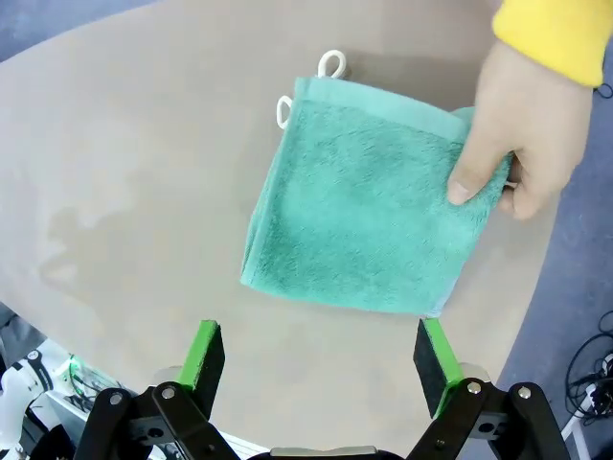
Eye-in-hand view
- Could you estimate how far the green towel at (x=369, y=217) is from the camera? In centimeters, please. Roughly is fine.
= 26
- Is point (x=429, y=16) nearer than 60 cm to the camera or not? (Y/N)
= Y
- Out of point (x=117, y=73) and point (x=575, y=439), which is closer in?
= point (x=117, y=73)
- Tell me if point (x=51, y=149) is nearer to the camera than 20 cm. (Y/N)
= N
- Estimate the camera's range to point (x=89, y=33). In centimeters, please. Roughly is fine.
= 35
